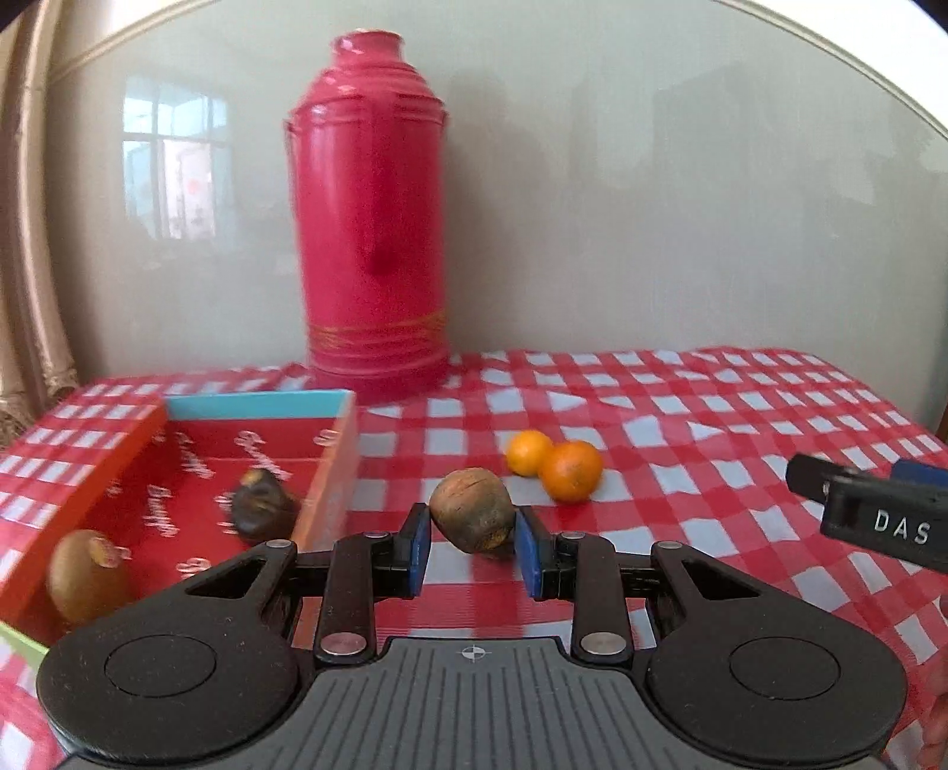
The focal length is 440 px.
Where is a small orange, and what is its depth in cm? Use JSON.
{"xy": [570, 471], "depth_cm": 26.4}
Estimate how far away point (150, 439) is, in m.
0.271
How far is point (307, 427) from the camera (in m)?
0.313
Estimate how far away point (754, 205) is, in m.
0.474
